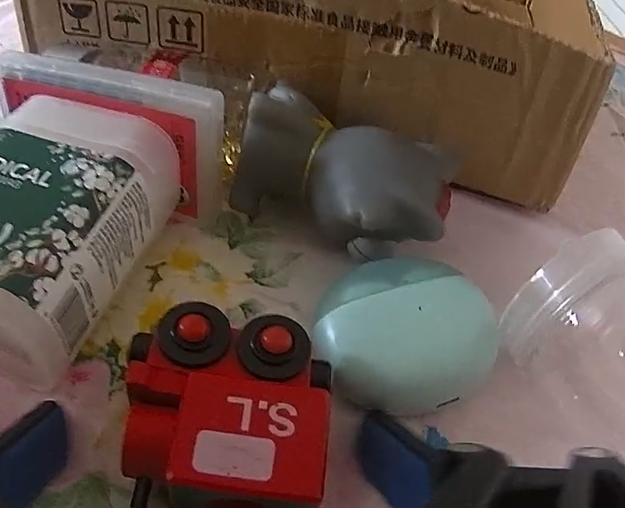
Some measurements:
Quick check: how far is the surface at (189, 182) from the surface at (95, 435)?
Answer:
Around 88 mm.
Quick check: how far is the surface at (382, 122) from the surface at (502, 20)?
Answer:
Around 64 mm.
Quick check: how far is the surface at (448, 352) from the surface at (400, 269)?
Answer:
Around 31 mm.
